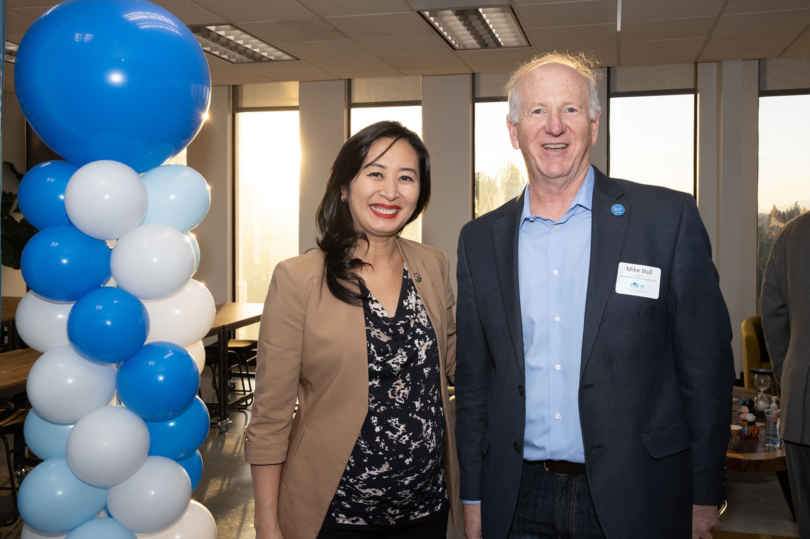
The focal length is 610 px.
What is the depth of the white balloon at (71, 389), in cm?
166.7
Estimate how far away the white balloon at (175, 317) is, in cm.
187.1
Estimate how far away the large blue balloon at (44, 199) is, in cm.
167.4
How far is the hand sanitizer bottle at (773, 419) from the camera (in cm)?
361.7
